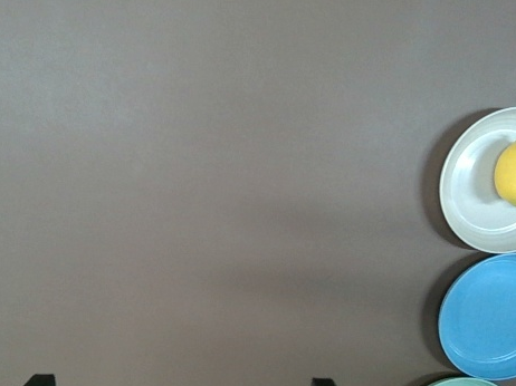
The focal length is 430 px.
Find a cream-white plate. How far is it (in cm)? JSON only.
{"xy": [481, 219], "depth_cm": 60.3}
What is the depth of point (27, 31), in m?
0.534
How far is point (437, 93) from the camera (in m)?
0.573
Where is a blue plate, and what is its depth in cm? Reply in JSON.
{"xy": [502, 319], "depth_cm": 64.0}
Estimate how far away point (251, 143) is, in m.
0.576
